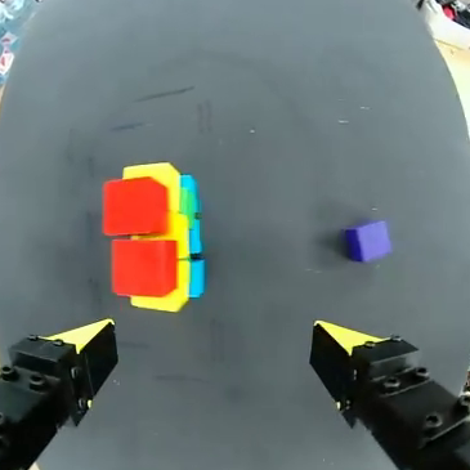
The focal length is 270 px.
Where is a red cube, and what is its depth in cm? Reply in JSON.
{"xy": [135, 204], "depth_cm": 13.8}
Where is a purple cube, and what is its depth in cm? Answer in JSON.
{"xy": [367, 240], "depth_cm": 20.2}
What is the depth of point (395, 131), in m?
0.23
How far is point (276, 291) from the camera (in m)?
0.24
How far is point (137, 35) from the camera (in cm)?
28.1
